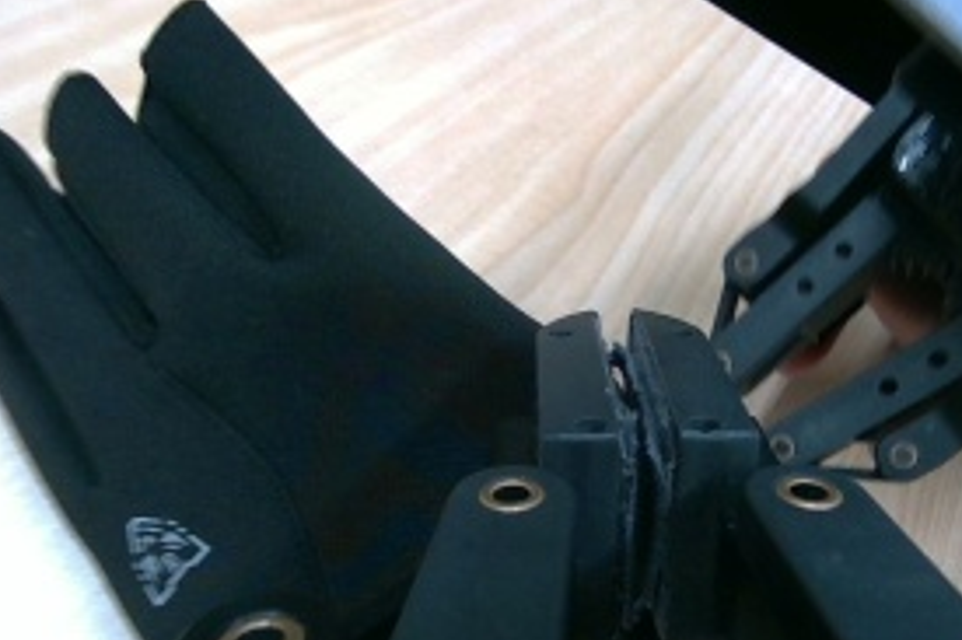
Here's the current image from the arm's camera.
After exchanging the two side halves of this picture, would the right half contain the black glove?
1. yes 2. no
1.

For someone being photographed and looking back at this camera, is the black glove on their right or left?
1. right 2. left
1.

